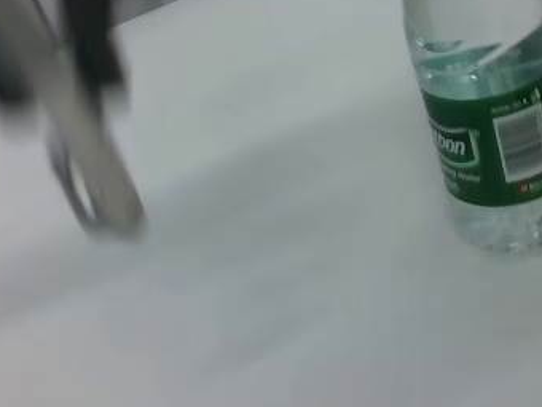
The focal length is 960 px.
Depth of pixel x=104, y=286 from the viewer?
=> About 50.6 centimetres.
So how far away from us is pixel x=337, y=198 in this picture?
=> 50.8 centimetres.
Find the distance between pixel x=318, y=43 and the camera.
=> 68.5 centimetres, roughly.
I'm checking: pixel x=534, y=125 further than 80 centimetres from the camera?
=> no
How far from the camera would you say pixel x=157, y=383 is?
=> 42.7 centimetres, roughly.
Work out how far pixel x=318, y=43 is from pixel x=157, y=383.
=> I get 33.2 centimetres.
